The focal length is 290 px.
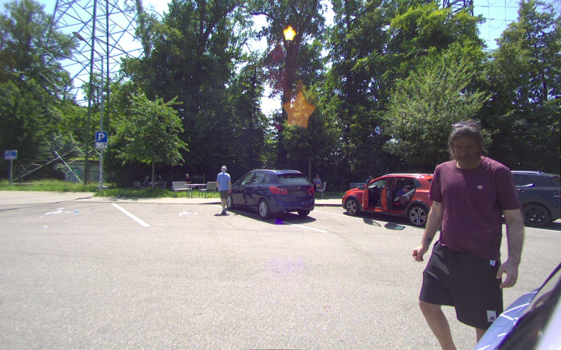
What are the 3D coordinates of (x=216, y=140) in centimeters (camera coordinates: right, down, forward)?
(-565, -278, 2701)

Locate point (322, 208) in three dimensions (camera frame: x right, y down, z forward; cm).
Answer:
(191, 146, 1204)

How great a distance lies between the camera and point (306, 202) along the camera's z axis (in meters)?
9.19

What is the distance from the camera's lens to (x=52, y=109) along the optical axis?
153 feet

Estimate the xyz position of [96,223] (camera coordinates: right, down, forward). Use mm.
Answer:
(-5087, 1407, 8189)

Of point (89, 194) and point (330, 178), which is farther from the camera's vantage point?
point (330, 178)

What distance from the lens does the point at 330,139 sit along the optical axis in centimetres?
1777

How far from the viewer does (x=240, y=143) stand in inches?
1039

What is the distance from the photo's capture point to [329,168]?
2670 cm

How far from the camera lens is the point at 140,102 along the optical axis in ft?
58.9

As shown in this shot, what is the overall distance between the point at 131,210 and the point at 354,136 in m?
19.6

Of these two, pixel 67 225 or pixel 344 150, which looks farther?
pixel 344 150

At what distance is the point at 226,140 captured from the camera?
27.0 meters

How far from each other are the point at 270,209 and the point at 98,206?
7.87m

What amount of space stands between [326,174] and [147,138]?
14.9m

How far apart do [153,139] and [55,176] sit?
3996cm

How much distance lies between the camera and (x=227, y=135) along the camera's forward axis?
1060 inches

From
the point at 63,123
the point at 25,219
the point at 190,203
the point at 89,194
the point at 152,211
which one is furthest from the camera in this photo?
the point at 63,123

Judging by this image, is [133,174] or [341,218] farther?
[133,174]

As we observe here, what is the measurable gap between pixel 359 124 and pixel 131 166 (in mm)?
23192

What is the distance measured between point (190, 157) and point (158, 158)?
36.9ft

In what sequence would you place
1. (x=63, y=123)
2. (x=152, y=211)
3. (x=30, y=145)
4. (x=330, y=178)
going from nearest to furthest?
1. (x=152, y=211)
2. (x=330, y=178)
3. (x=30, y=145)
4. (x=63, y=123)

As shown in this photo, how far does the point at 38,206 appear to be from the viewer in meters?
12.3
